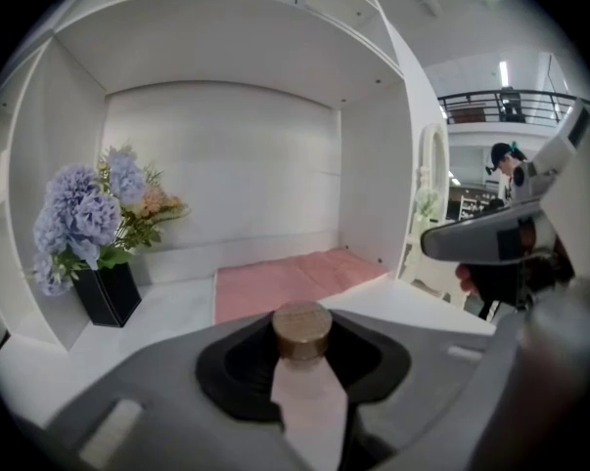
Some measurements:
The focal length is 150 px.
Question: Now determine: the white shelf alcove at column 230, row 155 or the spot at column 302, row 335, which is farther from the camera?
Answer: the white shelf alcove

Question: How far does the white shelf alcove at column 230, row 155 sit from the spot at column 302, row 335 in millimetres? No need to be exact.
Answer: 382 millimeters

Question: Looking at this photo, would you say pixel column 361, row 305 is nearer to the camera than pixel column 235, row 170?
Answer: yes

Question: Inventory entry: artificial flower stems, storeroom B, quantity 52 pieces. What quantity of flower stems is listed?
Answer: 52 pieces

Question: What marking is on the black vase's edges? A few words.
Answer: Light stitch-like lines

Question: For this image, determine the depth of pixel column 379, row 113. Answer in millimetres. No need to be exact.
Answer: 294 millimeters

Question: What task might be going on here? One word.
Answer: Tidying

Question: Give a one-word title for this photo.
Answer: Alcove

